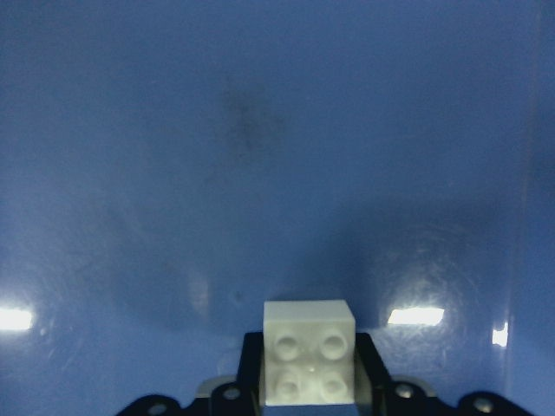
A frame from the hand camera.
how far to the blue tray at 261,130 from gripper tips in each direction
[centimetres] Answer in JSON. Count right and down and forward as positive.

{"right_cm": -2.0, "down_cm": -8.9, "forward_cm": 1.6}

